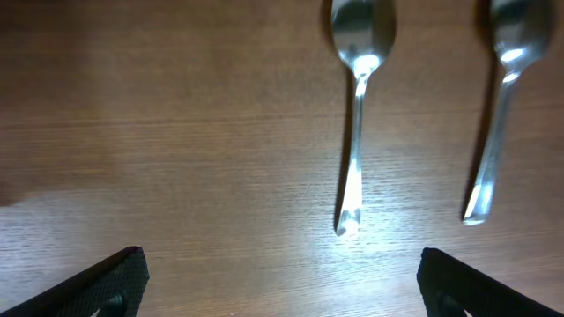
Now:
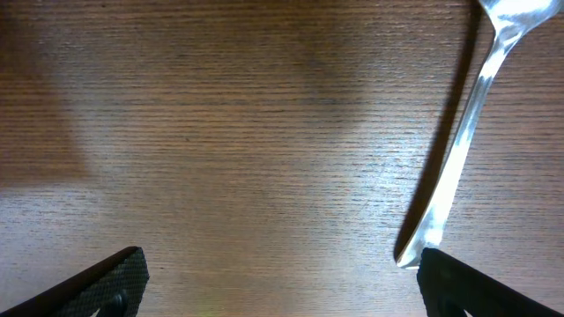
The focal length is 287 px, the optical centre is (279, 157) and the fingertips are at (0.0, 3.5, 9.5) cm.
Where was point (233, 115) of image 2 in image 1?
[219, 128]
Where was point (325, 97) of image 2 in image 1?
[275, 115]
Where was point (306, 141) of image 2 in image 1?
[266, 143]
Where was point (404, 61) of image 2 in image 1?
[317, 92]
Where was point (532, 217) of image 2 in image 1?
[415, 189]
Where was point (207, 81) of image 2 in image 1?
[202, 106]
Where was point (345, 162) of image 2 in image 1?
[292, 157]
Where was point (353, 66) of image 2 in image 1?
[290, 96]
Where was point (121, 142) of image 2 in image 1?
[141, 150]
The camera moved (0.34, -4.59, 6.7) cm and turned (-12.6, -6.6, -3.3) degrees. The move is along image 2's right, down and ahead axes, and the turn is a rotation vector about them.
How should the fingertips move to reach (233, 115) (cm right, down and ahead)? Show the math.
Same point in image 1: (219, 128)
Lens distortion: small
Without the rotation = (219, 128) rotated by (12.6, 6.6, 3.3) degrees = (255, 60)
Parallax in y = 60 − 115 = -55 px
Pixels from centre = 60 − 157 = -97 px
Depth = (focal length × move down − pixels from centre × move ahead) ÷ parallax = (287 × (-4.59) − (-97) × 6.7) ÷ (-55) = (-1317.33 − (-649.9)) ÷ (-55) = -667.43 ÷ (-55) = 12.1 cm
Right of the camera = (x − centre x) × depth ÷ focal length = (233 − 279) × 12.1 ÷ 287 = -1.9 cm
Down from the camera = (y − centre y) × depth ÷ focal length = (115 − 157) × 12.1 ÷ 287 = -1.8 cm
Offset = (right, down, depth) − fingertips = (-1.9, -1.8, 12.1) − (0.0, 3.5, 9.5) = (-1.9, -5.3, 2.6) cm
Between the fingers? no
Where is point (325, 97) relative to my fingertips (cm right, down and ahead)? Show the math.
Same point in image 1: (275, 115)
Lens distortion: small
Without the rotation = (275, 115) rotated by (12.6, 6.6, 3.3) degrees = (314, 48)
Parallax in y = 48 − 97 = -49 px
Pixels from centre = 48 − 157 = -109 px
Depth = (focal length × move down − pixels from centre × move ahead) ÷ parallax = (287 × (-4.59) − (-109) × 6.7) ÷ (-49) = (-1317.33 − (-730.3)) ÷ (-49) = -587.03 ÷ (-49) = 12.0 cm
Right of the camera = (x − centre x) × depth ÷ focal length = (325 − 279) × 12.0 ÷ 287 = 1.9 cm
Down from the camera = (y − centre y) × depth ÷ focal length = (97 − 157) × 12.0 ÷ 287 = -2.5 cm
Offset = (right, down, depth) − fingertips = (1.9, -2.5, 12.0) − (0.0, 3.5, 9.5) = (1.9, -6.0, 2.5) cm
Between the fingers? no
